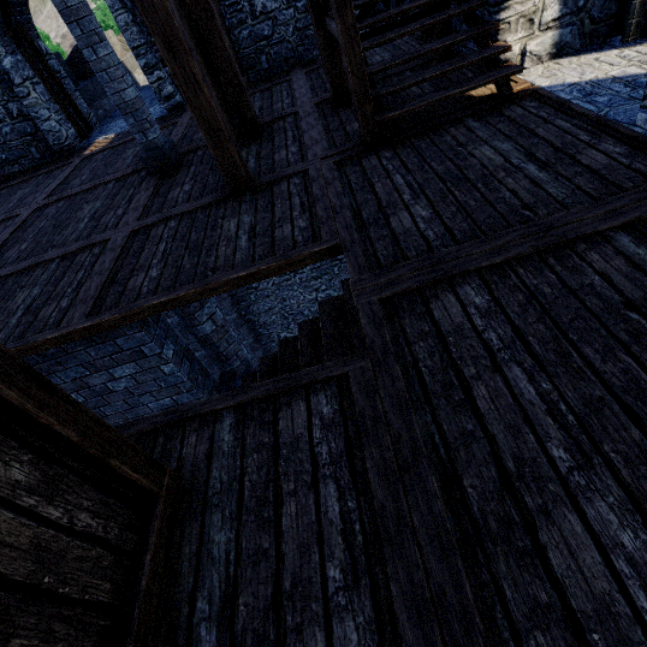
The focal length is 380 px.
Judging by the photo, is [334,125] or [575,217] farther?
[334,125]

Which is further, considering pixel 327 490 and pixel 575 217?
pixel 575 217

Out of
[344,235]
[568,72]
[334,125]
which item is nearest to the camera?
[344,235]

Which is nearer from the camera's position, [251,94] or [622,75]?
[622,75]

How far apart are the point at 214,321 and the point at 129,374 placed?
3.99ft

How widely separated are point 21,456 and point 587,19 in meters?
7.46

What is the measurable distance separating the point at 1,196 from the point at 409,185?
11.0m

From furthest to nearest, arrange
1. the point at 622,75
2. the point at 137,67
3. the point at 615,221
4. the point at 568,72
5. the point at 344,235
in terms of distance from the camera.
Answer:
the point at 137,67 > the point at 568,72 > the point at 622,75 > the point at 344,235 > the point at 615,221

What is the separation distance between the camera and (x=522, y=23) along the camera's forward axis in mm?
5169

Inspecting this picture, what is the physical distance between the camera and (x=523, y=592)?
149cm

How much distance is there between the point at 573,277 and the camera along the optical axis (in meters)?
2.61

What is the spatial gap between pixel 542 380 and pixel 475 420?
46 centimetres

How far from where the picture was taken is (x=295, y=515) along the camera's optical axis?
2020 millimetres

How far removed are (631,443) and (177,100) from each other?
12502mm

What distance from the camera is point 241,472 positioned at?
2.33 metres

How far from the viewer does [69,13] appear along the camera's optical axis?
5.95 meters

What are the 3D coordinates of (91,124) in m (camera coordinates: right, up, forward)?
(-7.20, 6.17, 12.76)

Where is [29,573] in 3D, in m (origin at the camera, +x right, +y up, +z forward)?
(-1.05, -0.89, 1.37)

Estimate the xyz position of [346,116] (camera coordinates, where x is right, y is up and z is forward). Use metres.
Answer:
(0.40, 3.40, 6.56)

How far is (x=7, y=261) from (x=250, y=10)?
827cm

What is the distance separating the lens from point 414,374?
244 centimetres

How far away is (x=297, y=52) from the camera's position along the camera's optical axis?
420 inches

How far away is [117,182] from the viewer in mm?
7955
